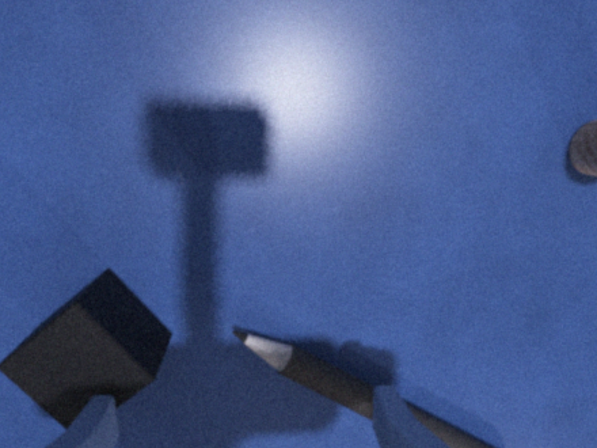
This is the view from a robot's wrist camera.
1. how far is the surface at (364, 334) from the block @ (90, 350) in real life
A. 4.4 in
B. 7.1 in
A. 4.4 in
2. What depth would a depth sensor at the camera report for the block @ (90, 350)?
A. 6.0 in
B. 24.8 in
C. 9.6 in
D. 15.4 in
A. 6.0 in
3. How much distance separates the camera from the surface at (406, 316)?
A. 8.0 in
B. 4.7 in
A. 8.0 in
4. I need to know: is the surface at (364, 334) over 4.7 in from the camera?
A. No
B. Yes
B. Yes
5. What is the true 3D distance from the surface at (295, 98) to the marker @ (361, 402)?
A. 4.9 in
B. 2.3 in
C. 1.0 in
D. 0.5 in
A. 4.9 in
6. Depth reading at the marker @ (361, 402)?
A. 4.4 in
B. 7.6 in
B. 7.6 in
